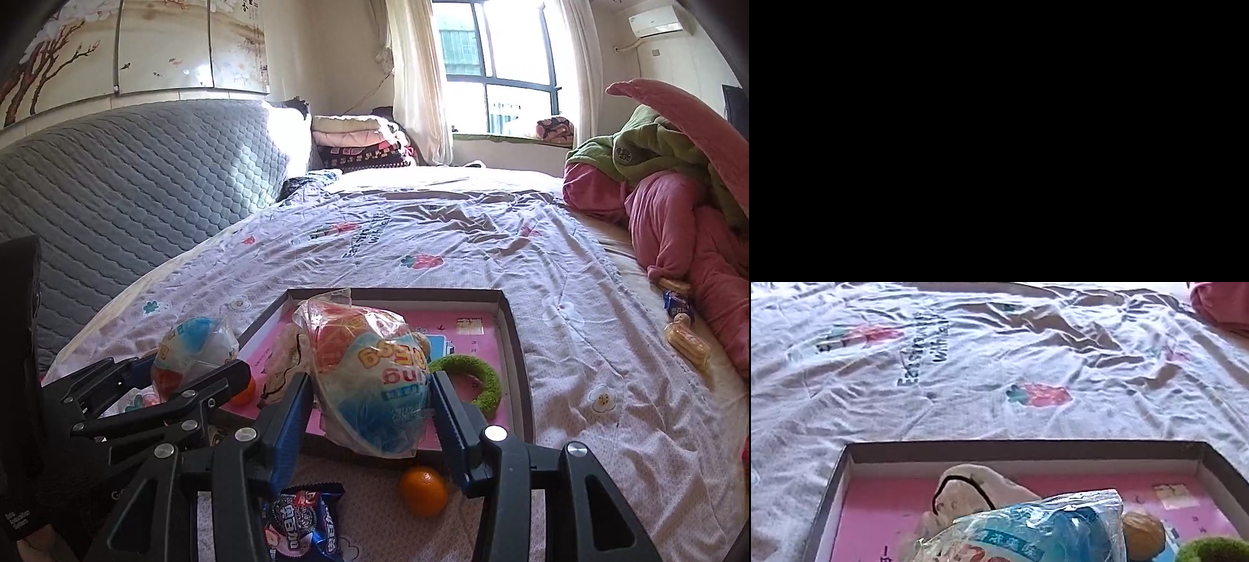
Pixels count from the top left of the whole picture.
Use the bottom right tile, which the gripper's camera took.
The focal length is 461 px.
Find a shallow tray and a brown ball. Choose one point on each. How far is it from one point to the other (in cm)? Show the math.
Shallow tray: pixel (832, 517), depth ≈ 28.7 cm
Brown ball: pixel (1143, 534), depth ≈ 27.4 cm
Offset in the image plane ≈ 19.8 cm
Depth offset = 28.7 - 27.4 = 1.3 cm
Distance = sqrt(offset in the image plane^2 + depth offset^2) = sqrt(19.8^2 + 1.3^2) = 19.8 cm
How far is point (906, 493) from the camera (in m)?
0.333
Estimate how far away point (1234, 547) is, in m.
0.269
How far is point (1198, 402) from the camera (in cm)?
52.1
